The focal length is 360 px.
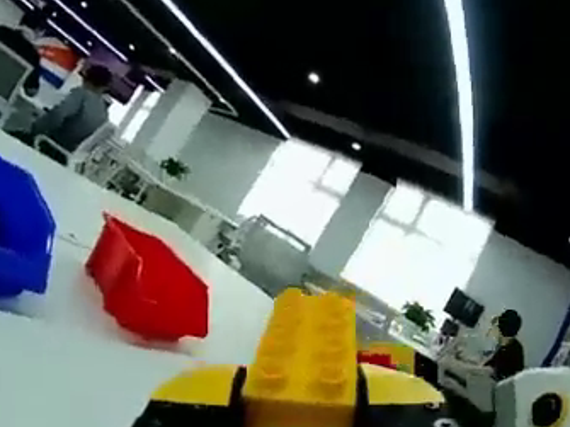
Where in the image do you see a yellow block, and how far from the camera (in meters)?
[305, 364], 0.104 meters

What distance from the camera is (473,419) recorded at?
0.184 meters

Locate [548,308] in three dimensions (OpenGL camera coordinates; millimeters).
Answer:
(3430, -1267, -3641)

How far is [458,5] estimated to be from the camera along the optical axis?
1609mm

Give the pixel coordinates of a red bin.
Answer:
[148, 276]

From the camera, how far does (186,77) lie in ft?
17.463

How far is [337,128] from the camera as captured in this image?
4673 millimetres

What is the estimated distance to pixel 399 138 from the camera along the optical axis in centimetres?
424.6

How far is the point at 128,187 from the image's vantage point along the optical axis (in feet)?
13.915

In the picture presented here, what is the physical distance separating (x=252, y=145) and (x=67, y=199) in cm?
520.1

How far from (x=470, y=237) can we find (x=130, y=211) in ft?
14.929

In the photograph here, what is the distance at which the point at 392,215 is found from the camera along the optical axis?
16.174 feet

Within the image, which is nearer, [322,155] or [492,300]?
[492,300]

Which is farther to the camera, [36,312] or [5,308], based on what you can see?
[36,312]

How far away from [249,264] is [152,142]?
3.617 m

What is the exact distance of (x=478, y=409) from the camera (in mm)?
184

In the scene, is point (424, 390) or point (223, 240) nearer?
point (424, 390)

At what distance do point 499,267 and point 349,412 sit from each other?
197.39 inches

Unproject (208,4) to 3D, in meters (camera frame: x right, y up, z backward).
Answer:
(-0.858, 2.326, -3.453)
